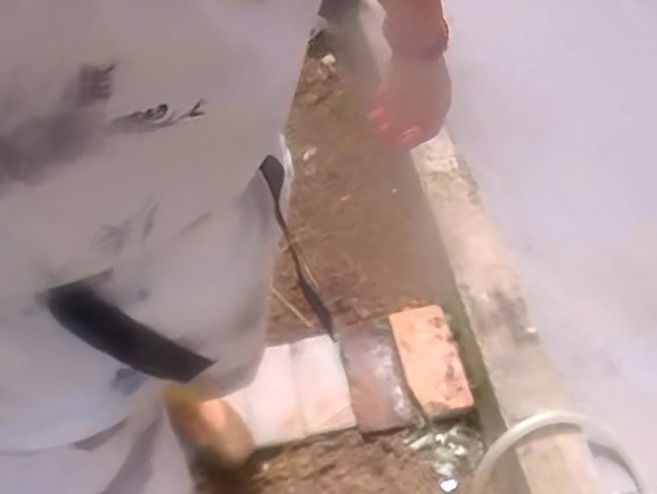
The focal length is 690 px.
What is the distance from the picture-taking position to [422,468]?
130.4 cm

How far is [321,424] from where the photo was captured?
1.322 meters

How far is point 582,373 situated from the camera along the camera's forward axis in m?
1.436

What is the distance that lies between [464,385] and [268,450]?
399 millimetres

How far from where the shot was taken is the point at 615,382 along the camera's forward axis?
143.7 cm

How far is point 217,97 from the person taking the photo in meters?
0.288

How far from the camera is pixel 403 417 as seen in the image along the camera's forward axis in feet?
4.388

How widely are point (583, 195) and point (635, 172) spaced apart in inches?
5.39

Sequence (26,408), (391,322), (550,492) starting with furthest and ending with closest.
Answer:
(391,322) > (550,492) > (26,408)

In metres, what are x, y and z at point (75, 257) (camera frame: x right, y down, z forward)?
(-0.121, 0.005, 0.331)

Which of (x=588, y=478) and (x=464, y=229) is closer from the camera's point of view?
(x=588, y=478)

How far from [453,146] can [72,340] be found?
1240 millimetres

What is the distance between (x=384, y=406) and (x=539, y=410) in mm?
300

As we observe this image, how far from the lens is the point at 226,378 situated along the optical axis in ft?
2.845

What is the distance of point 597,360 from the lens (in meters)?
1.459

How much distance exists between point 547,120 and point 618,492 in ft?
3.005

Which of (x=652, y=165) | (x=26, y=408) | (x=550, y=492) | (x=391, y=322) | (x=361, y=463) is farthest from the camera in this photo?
(x=652, y=165)

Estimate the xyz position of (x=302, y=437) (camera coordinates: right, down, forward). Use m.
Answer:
(-0.049, 0.361, 1.306)

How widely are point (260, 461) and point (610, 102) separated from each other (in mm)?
1194

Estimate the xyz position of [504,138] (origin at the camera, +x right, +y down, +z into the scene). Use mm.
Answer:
(439, -271, 1708)

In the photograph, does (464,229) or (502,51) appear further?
(502,51)

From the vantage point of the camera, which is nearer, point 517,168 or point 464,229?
point 464,229

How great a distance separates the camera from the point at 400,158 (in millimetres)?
1647
